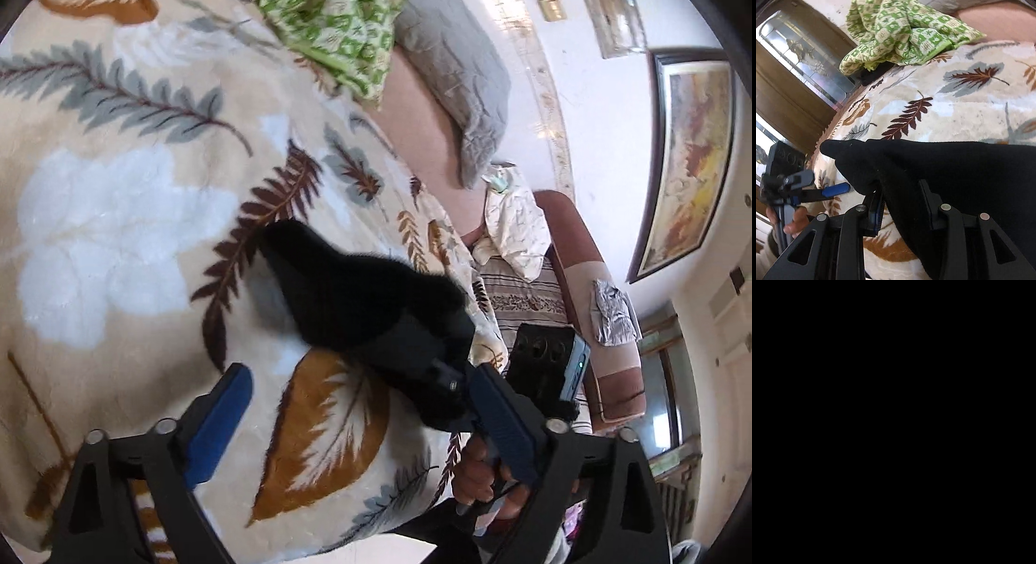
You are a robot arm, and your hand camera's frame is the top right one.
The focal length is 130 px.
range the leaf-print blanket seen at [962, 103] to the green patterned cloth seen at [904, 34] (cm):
37.8
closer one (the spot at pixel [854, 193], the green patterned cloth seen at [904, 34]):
spot at pixel [854, 193]
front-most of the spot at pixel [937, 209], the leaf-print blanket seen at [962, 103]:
spot at pixel [937, 209]
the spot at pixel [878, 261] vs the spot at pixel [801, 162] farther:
spot at pixel [801, 162]
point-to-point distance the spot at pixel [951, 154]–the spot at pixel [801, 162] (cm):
27.3
